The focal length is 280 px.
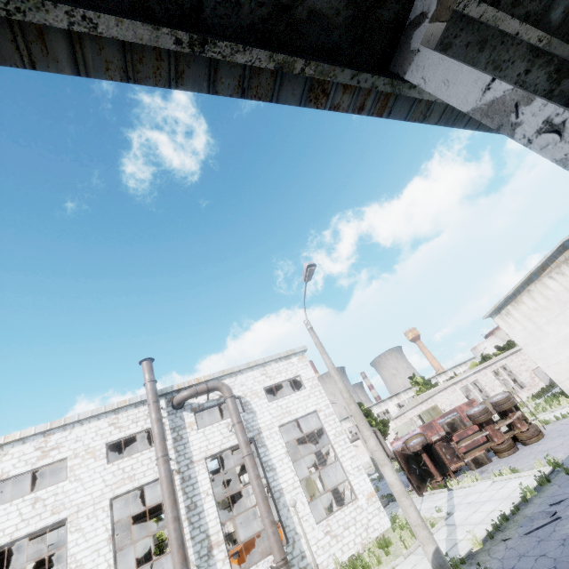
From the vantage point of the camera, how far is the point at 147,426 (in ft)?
52.0

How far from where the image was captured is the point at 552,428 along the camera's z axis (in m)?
17.4

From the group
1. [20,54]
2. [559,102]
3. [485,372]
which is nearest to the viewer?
[20,54]

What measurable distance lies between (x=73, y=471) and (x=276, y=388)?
1527 centimetres

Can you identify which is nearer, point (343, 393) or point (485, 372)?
point (343, 393)

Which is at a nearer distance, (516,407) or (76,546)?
(76,546)

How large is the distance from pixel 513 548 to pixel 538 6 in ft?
41.8

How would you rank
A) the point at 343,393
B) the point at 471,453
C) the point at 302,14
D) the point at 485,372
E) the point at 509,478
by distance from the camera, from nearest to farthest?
the point at 302,14 → the point at 343,393 → the point at 509,478 → the point at 471,453 → the point at 485,372

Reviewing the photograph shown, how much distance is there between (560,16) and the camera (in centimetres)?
504

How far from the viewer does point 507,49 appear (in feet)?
16.5

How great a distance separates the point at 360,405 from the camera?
1778 inches

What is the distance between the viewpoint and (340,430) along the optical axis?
18.3 metres

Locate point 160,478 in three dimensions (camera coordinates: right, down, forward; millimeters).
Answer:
(-5926, 9282, 13594)

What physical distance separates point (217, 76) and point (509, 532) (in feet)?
46.0

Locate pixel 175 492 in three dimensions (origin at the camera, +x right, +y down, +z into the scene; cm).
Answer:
(-516, 989, 1349)

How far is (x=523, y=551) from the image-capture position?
25.3 feet

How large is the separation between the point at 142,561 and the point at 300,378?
22027 millimetres

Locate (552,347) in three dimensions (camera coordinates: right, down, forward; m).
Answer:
(20.80, 4.86, 22.08)

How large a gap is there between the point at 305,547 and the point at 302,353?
35.1 feet

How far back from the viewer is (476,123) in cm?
604

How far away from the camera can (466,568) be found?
8.33 metres

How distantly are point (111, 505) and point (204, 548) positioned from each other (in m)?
4.85
